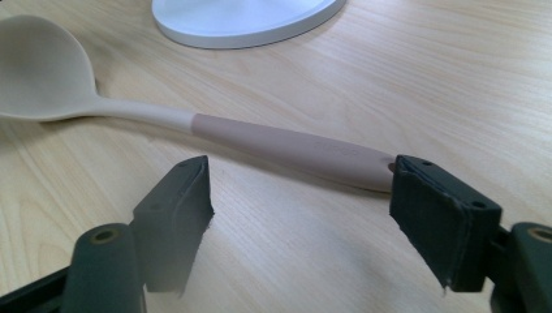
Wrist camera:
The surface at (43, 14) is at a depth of 34.5 cm.
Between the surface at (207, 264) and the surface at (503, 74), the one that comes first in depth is the surface at (207, 264).
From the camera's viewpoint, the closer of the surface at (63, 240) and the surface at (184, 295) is the surface at (184, 295).
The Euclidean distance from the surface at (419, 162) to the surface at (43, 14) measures 45.3 cm.
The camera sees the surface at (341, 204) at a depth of 14.7 cm.
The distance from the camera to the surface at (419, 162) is 9.1 cm.
